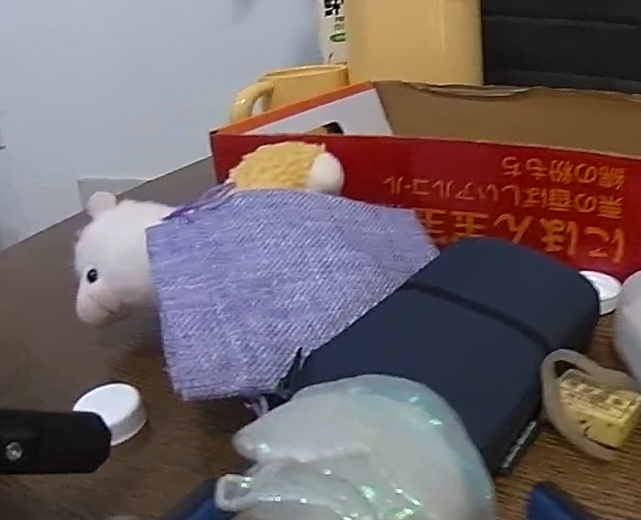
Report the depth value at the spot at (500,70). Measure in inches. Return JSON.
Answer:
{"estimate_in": 26.8}
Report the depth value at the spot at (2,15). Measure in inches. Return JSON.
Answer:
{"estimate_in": 53.5}
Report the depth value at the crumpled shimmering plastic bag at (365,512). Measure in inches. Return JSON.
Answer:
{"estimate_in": 4.5}
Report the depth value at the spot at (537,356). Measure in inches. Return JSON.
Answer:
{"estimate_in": 8.1}
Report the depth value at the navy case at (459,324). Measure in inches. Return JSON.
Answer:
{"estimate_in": 8.3}
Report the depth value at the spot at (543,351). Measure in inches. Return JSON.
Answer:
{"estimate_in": 8.2}
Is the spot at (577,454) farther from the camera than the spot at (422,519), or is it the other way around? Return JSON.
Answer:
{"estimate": "spot at (577,454)"}
